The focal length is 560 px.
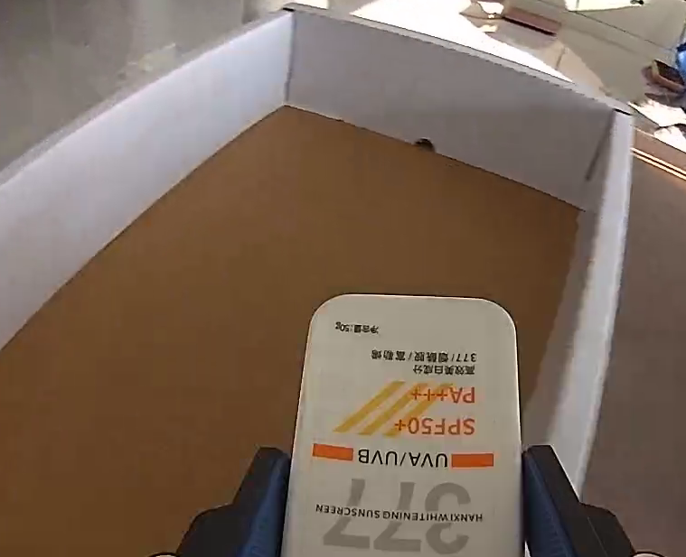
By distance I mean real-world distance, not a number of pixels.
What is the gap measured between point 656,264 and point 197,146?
0.394 m

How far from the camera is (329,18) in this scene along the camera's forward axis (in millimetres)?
447

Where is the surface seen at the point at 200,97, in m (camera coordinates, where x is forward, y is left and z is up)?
(0.409, 0.112, 0.141)

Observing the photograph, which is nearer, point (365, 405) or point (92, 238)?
point (365, 405)

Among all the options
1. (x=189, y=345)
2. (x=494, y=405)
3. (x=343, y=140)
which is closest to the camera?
(x=494, y=405)

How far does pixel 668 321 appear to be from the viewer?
37.6 cm

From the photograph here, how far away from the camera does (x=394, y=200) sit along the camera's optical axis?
431mm

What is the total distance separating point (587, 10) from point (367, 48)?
8.442 ft

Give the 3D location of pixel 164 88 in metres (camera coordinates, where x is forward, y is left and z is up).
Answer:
(0.374, 0.131, 0.138)

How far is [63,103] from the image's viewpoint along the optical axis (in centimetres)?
176.2

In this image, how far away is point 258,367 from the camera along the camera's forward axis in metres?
0.318

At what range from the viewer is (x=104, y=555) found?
234mm

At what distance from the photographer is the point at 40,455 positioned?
0.267 meters

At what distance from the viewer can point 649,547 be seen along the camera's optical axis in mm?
251

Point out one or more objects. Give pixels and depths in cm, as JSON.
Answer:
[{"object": "white cardboard box", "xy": [450, 64], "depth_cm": 42.7}, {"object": "white sunscreen tube", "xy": [405, 470], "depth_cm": 11.5}]

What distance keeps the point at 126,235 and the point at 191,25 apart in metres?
2.204

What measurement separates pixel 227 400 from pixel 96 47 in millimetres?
2315

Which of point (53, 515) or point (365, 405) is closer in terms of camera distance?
point (365, 405)
